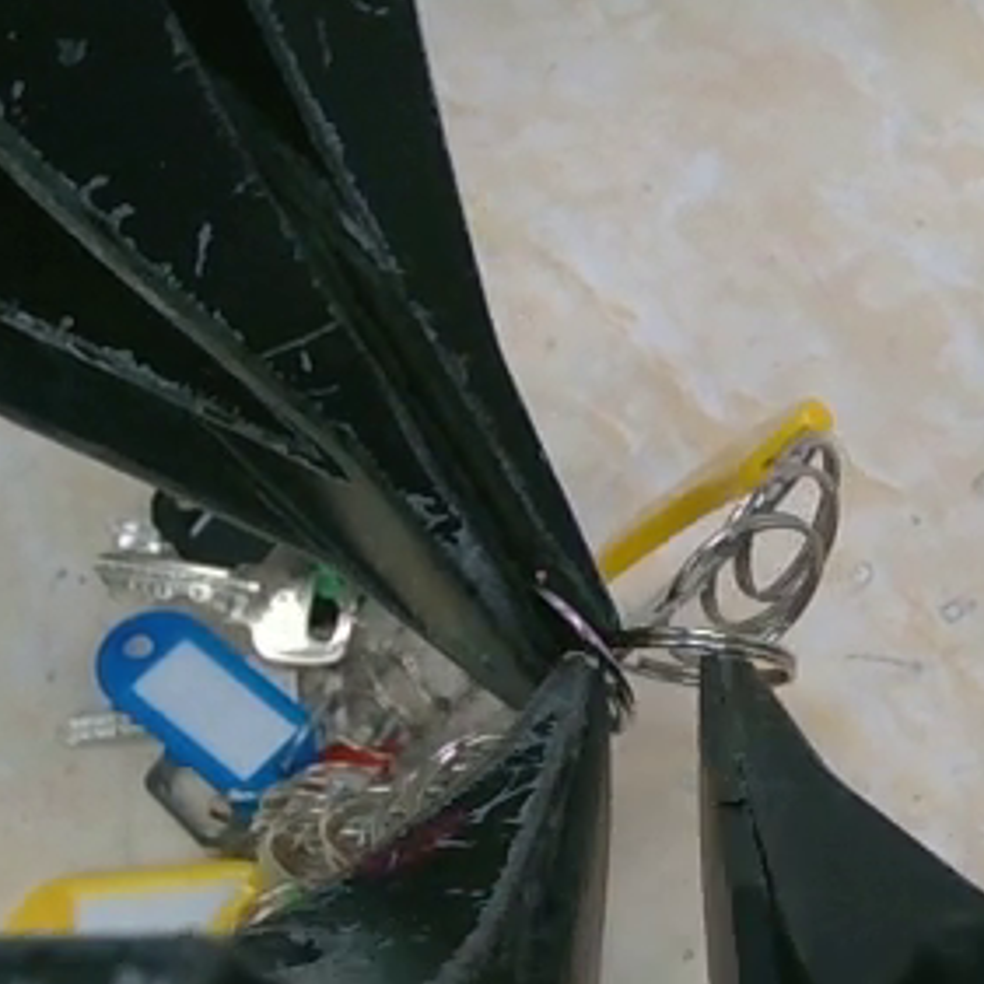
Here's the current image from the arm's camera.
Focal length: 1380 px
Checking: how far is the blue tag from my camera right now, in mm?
268
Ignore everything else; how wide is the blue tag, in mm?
22
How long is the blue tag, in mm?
44
